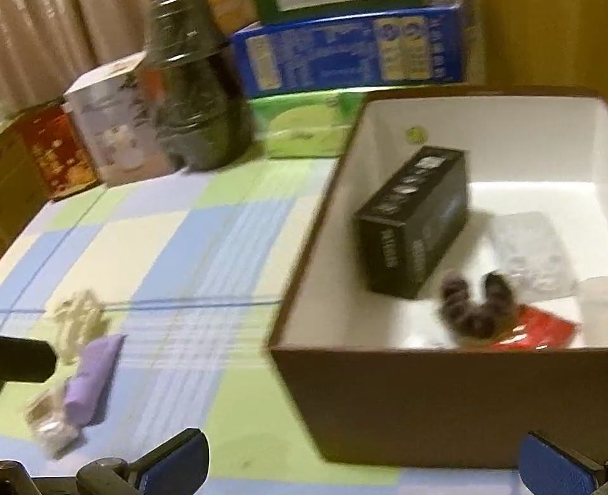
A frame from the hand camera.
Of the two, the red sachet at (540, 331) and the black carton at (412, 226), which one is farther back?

the black carton

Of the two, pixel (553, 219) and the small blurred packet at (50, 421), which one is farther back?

pixel (553, 219)

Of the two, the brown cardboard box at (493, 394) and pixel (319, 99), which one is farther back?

pixel (319, 99)

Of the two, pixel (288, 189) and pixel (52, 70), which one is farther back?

pixel (52, 70)

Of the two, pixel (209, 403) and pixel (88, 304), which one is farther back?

pixel (88, 304)

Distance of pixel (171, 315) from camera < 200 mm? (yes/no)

no

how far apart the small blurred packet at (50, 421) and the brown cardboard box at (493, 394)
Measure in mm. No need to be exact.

approx. 342 mm

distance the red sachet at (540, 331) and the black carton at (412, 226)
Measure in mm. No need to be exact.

approx. 122 mm

